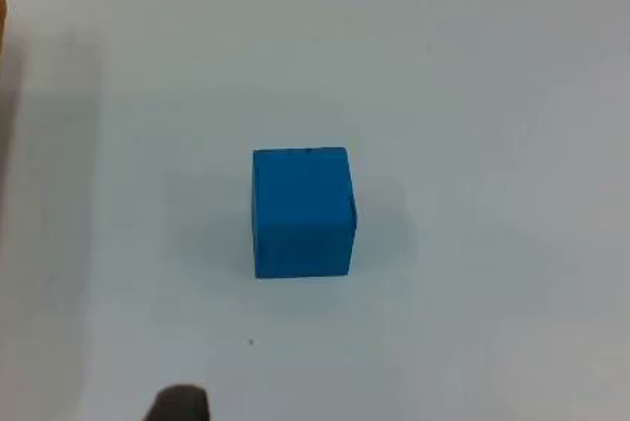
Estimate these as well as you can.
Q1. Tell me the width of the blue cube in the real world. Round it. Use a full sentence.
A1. The estimated width of the blue cube is 5 cm.

